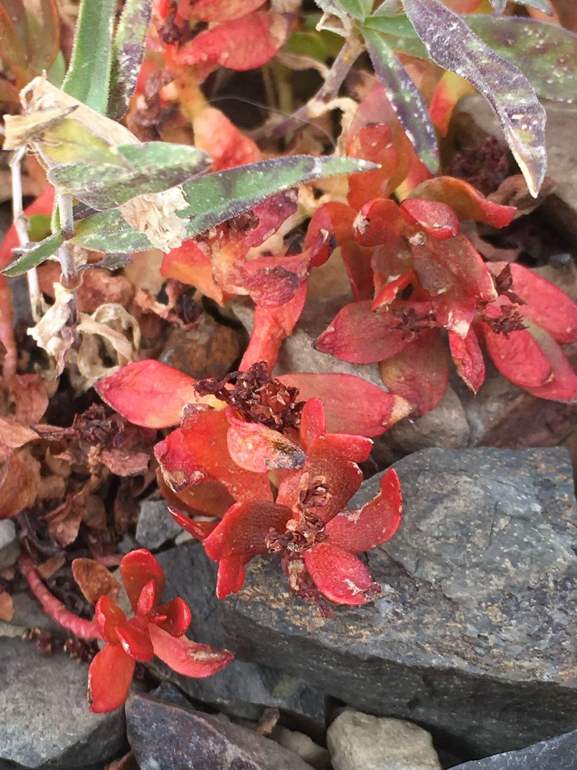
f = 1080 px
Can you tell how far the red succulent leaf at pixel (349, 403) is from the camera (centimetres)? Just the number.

17.0

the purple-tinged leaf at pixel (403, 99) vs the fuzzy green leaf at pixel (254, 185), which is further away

purple-tinged leaf

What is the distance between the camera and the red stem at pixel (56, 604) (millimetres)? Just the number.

181

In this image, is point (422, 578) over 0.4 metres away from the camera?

no

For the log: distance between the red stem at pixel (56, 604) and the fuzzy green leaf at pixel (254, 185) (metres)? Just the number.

0.081

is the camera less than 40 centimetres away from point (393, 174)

yes

